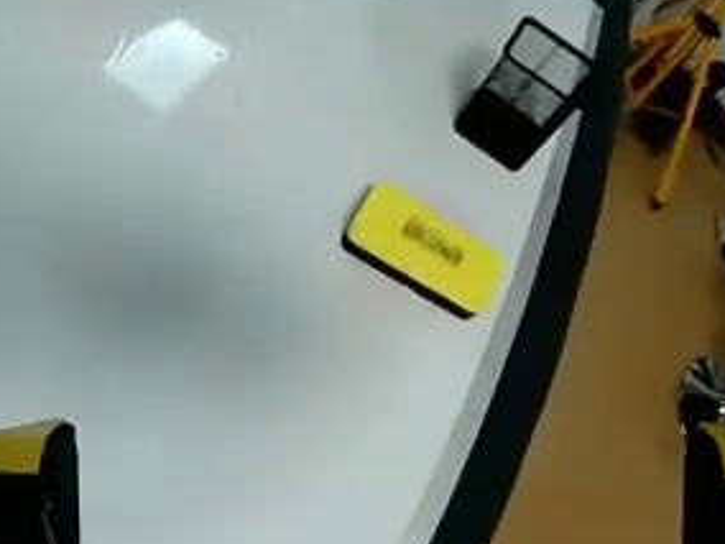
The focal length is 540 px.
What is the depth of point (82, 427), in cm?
24.9
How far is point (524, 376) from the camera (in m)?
0.368
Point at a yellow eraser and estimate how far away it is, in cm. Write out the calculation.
Pixel: (394, 233)
Edge pixels: (357, 210), (496, 295)
Span in the image = √((496 − 357)² + (295 − 210)²) = 163 px
Physical span ≈ 11.3 cm
Depth = focal length × physical span ÷ span in the image = 540 × 11.3 ÷ 163 = 37.4 cm
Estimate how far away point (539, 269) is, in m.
0.424
